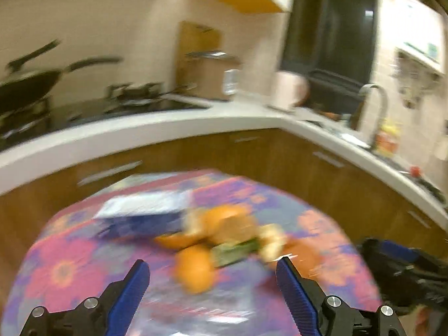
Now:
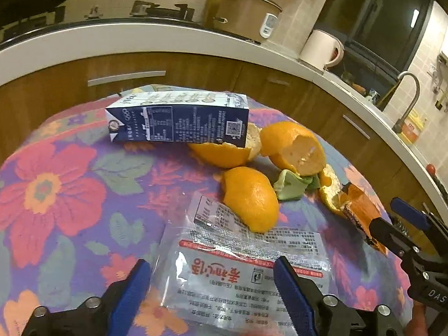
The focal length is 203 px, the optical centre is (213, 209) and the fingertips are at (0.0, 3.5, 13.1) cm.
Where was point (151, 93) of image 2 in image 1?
[125, 199]
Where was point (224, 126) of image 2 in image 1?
[172, 223]
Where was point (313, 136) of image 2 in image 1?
[243, 211]
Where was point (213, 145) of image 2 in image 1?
[168, 236]
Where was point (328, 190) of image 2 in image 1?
[267, 248]
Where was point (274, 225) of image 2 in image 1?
[209, 286]
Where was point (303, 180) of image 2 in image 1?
[240, 246]
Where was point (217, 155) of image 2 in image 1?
[171, 242]
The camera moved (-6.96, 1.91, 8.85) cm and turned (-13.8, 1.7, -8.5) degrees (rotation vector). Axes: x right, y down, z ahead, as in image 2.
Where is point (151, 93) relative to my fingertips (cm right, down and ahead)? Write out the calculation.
In image 1: (125, 199)
Lens distortion: too large to triangulate
Depth by eye ≈ 17.9 cm
Right of the camera ≈ -6.5 cm
Down from the camera ≈ -12.0 cm
From the fingertips = (right, down, depth) - fingertips = (-6.5, -12.0, 17.9) - (0.0, 3.5, 13.1) = (-6.5, -15.5, 4.8) cm
Between the fingers? no
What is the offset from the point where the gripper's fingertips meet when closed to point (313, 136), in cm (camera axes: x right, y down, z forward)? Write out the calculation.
In image 1: (243, 211)
Lens distortion: too large to triangulate
Depth by eye ≈ 17.2 cm
Right of the camera ≈ 9.7 cm
Down from the camera ≈ -7.2 cm
From the fingertips = (right, down, depth) - fingertips = (9.7, -7.2, 17.2) - (0.0, 3.5, 13.1) = (9.7, -10.7, 4.1) cm
Between the fingers? no
